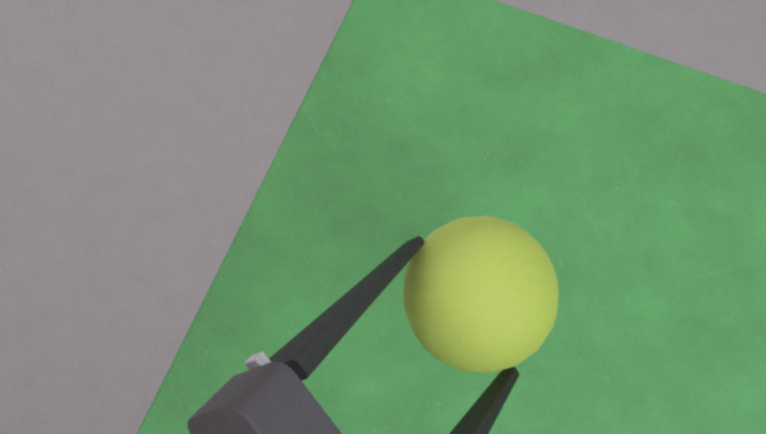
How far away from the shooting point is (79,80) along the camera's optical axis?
5.347 ft

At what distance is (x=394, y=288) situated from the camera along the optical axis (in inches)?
24.34

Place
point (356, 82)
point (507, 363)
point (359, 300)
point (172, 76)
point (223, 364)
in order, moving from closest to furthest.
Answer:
point (359, 300) < point (507, 363) < point (223, 364) < point (356, 82) < point (172, 76)

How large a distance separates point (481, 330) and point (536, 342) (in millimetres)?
33

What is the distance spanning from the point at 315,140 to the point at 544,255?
0.234m

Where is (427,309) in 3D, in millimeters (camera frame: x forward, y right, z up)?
(459, 22, -45)

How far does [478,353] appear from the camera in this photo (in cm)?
45.7

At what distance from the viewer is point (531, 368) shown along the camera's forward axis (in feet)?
1.966

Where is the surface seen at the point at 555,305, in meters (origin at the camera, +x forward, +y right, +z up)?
(0.472, 0.086, -0.044)

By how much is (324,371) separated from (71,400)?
0.955 meters

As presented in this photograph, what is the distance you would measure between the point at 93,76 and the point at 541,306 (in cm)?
133.8

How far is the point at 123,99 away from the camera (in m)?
1.617

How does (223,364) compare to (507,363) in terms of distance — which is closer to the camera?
(507,363)

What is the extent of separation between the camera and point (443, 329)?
45.5 centimetres

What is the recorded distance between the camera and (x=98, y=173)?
1.567 m

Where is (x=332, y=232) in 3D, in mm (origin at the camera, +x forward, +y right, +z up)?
(632, -33, -11)

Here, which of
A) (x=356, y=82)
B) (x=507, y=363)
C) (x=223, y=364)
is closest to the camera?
(x=507, y=363)

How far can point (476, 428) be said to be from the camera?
1.477ft

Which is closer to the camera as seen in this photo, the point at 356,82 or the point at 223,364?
the point at 223,364

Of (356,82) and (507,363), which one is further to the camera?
(356,82)

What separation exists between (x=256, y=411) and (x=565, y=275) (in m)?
0.309

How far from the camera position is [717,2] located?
168.8 cm

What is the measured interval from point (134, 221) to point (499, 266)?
1.177 meters
